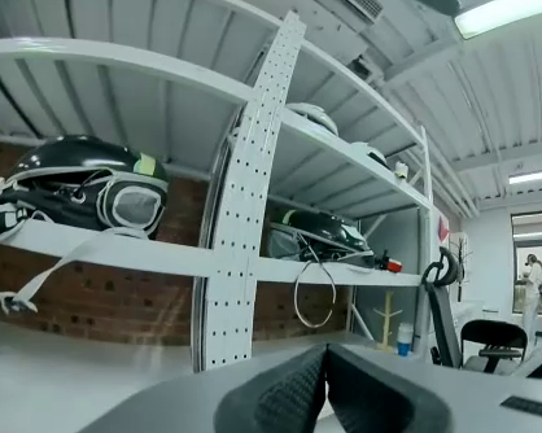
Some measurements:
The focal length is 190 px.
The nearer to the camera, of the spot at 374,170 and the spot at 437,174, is the spot at 374,170.
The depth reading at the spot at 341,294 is 127 cm.
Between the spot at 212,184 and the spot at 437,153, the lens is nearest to the spot at 212,184.
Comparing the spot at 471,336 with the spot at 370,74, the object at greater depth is the spot at 370,74.
